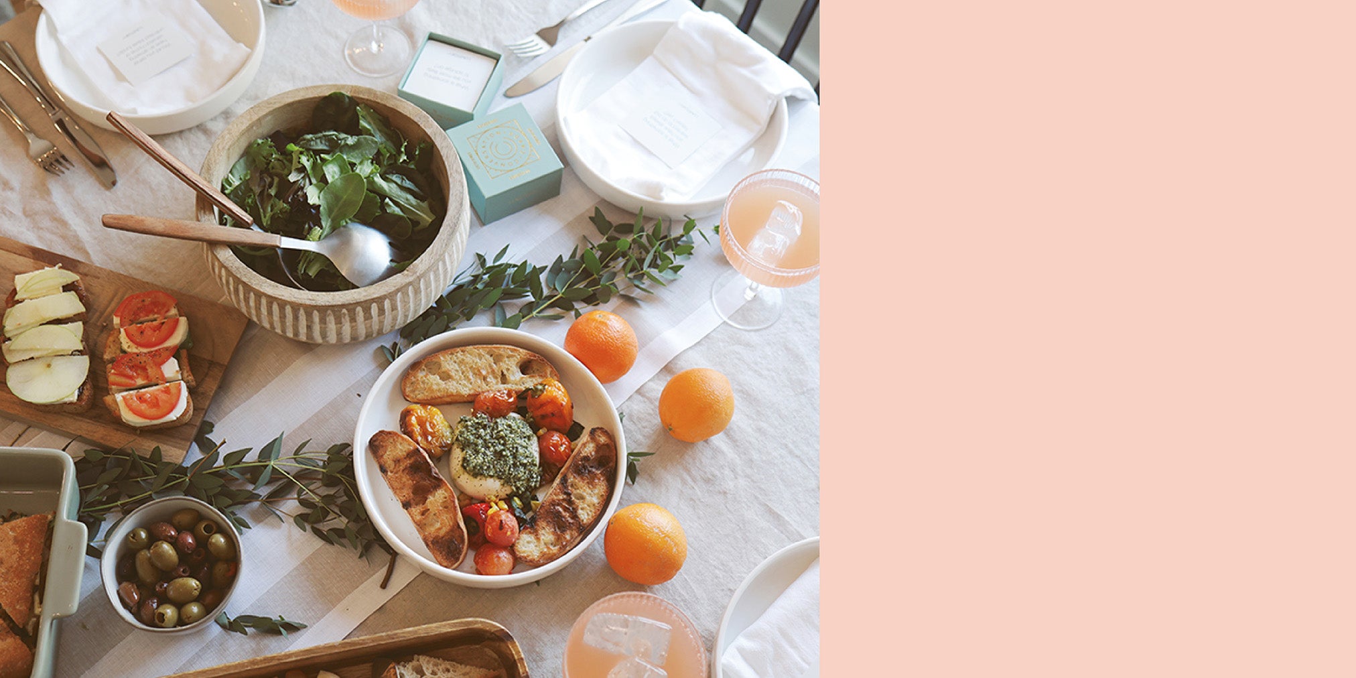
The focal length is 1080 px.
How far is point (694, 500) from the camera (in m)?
1.039
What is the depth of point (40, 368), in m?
0.953
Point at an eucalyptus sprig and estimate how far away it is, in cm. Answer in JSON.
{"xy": [234, 487], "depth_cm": 97.1}
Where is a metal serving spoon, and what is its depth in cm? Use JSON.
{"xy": [336, 247], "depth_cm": 96.7}
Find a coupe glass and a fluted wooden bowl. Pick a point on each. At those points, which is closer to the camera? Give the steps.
Coupe glass: at (766, 246), depth ≈ 105.3 cm
Fluted wooden bowl: at (341, 304), depth ≈ 91.9 cm
Depths: 91.9 < 105.3
Answer: fluted wooden bowl
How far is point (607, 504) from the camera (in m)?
0.954
